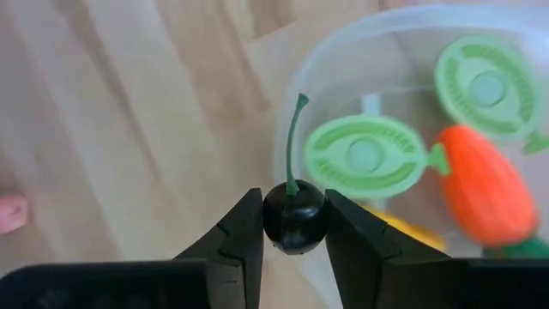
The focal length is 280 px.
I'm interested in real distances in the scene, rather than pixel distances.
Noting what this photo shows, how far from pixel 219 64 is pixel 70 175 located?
0.128m

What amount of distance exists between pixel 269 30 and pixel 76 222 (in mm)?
189

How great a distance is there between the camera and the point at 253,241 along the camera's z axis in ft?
0.224

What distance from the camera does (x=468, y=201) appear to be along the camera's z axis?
0.156 metres

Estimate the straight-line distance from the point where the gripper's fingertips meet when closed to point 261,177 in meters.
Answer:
0.087

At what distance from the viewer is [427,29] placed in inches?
7.18

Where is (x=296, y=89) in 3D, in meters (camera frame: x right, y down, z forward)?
(0.016, -0.044, 0.192)

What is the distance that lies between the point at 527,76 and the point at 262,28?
161mm

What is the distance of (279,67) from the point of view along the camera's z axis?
0.636 feet

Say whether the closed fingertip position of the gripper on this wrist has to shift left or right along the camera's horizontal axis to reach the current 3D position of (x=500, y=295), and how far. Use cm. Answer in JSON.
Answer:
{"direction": "right", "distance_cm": 2.0}

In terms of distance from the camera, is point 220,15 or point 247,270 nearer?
point 247,270

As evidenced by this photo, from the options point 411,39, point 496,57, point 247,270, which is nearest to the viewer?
point 247,270

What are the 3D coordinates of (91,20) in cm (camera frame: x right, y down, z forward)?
(-12.7, -9.3, 19.4)

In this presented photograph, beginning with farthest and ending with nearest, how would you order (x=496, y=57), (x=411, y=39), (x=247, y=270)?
(x=411, y=39) > (x=496, y=57) > (x=247, y=270)

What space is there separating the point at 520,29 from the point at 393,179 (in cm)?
10.7

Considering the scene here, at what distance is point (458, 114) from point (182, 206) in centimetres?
18.4

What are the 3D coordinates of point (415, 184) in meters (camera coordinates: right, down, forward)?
(0.095, 0.021, 0.188)

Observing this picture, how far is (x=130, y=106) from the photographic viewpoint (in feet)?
0.635

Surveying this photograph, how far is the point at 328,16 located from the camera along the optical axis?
194 mm

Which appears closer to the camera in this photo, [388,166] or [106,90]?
[388,166]

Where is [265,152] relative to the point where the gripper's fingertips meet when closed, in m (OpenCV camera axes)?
(-0.016, -0.019, 0.085)

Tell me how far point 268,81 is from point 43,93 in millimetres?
156

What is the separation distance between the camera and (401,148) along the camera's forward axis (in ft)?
0.530

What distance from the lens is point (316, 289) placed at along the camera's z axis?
193 millimetres

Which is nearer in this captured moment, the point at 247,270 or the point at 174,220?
the point at 247,270

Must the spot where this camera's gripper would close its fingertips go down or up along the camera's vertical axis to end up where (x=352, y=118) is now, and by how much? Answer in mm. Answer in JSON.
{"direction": "up", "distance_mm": 38}

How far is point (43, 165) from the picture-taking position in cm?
19.3
